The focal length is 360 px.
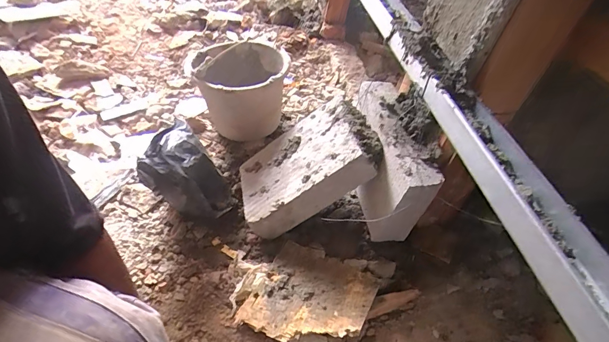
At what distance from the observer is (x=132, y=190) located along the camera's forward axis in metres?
0.783

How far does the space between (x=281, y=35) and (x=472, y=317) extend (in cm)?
102.1

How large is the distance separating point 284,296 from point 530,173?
1.448 ft

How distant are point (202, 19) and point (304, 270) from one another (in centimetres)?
96.1

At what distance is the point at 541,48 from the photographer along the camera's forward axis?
59.7cm

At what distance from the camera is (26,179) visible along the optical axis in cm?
27.7

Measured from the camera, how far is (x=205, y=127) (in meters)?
0.961

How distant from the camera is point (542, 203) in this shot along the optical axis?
0.423 meters

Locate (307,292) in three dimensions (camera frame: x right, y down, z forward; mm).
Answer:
(5, 223, 655)

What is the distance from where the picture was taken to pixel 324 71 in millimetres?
1185

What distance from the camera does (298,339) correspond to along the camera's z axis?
0.601 meters

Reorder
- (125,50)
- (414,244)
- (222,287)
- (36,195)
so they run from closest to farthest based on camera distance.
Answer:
1. (36,195)
2. (222,287)
3. (414,244)
4. (125,50)

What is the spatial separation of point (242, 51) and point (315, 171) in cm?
43.4

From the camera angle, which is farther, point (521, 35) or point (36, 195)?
point (521, 35)

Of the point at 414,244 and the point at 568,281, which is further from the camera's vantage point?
the point at 414,244

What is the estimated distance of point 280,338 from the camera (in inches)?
23.50

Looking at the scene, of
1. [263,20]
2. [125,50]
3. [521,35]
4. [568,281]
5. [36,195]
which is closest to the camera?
[36,195]

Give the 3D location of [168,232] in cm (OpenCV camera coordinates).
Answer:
(-27.8, 12.6, 73.0)

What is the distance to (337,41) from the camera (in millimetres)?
1197

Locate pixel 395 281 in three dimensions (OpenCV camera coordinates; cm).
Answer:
(17.7, 21.7, 69.9)

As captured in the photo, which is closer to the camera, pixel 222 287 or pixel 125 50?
pixel 222 287

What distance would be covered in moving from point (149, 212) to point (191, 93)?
41.5 centimetres

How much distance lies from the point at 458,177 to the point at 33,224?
625 mm
